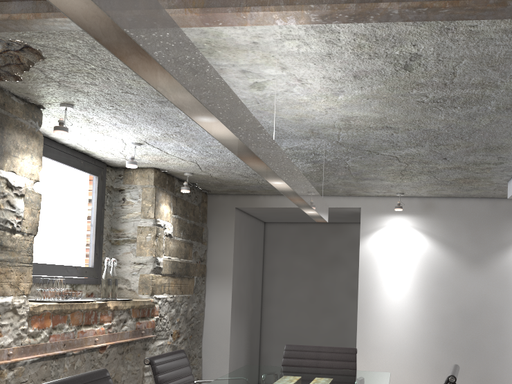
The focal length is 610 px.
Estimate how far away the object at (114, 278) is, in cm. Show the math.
Endpoints: (113, 258), (113, 299)
Real size: about 29.8 cm
Size in pixels = 299 - 258 = 41 px
Depth = focal length * real size / size in pixels = 610 * 29.8 / 41 = 443.4 cm
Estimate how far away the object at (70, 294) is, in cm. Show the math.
Endpoints: (55, 294), (82, 294)
Real size: about 17.6 cm
Size in pixels = 82 - 55 = 27 px
Depth = focal length * real size / size in pixels = 610 * 17.6 / 27 = 397.6 cm
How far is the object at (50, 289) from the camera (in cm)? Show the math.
Endpoints: (35, 288), (66, 288)
Real size: about 18.6 cm
Size in pixels = 66 - 35 = 31 px
Depth = focal length * real size / size in pixels = 610 * 18.6 / 31 = 366.0 cm
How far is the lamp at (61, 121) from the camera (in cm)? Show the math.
Endpoints: (66, 102), (60, 133)
Real size: about 17.3 cm
Size in pixels = sqrt((66 - 60)^2 + (133 - 102)^2) = 32 px
Depth = focal length * real size / size in pixels = 610 * 17.3 / 32 = 329.8 cm
